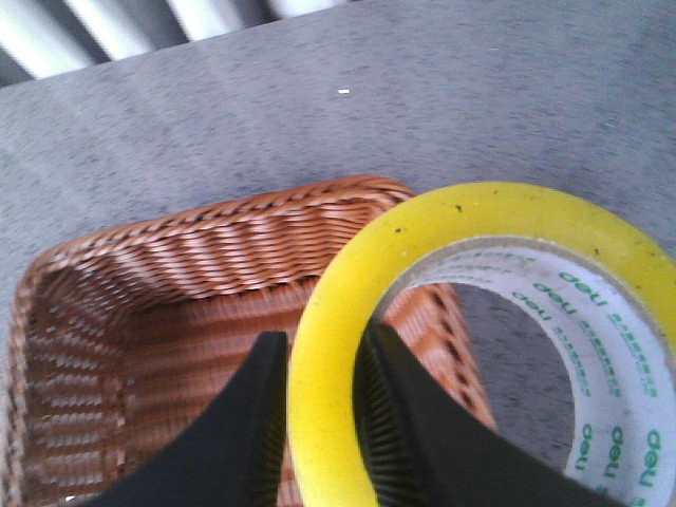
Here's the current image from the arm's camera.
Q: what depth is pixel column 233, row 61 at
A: 0.449 m
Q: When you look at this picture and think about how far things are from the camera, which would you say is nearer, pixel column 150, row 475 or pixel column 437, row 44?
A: pixel column 150, row 475
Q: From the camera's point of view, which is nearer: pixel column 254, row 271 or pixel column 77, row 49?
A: pixel column 254, row 271
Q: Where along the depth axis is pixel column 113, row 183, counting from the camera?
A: 0.416 m
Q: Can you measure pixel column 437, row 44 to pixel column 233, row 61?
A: 0.173 m
